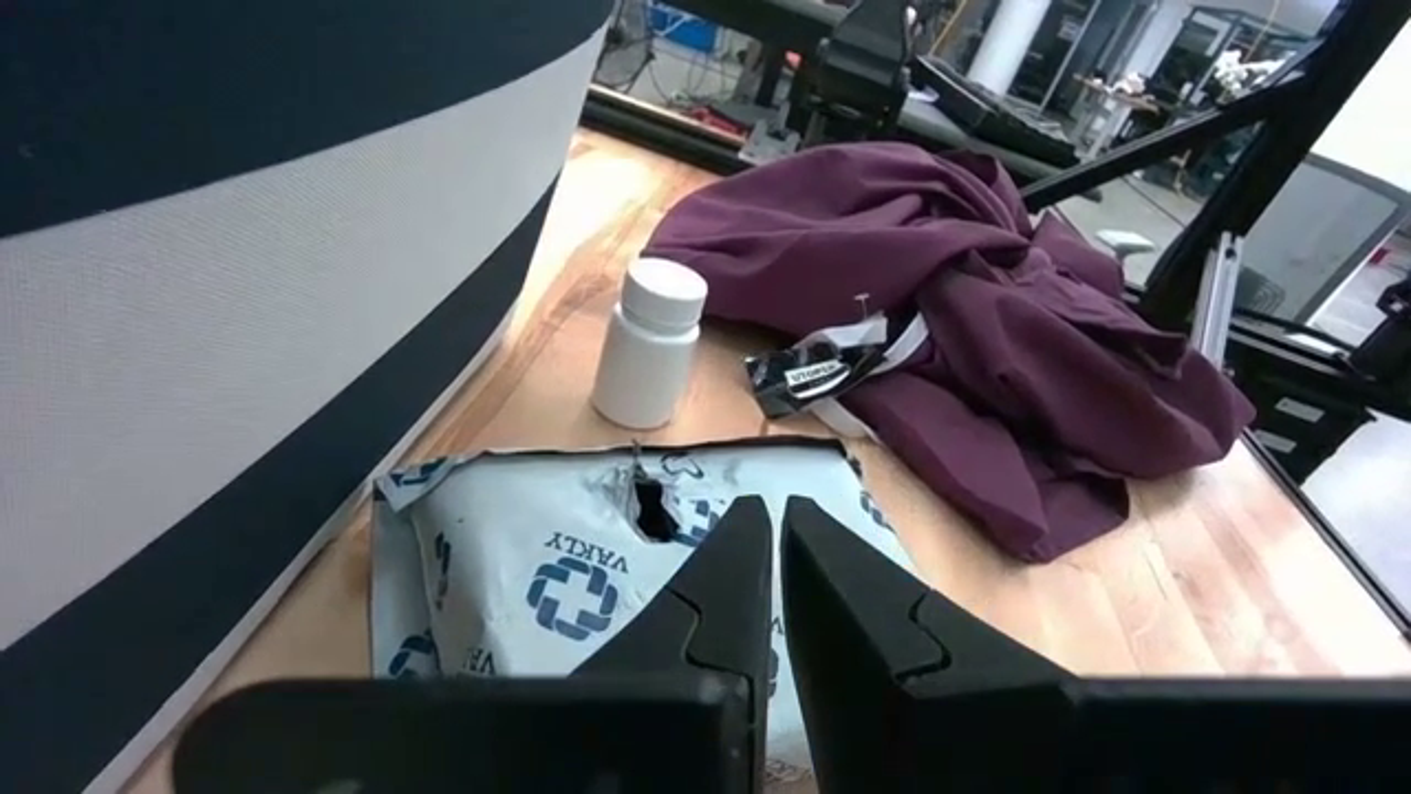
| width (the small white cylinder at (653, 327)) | 0.039 metres |
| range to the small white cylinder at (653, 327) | 0.304 metres |
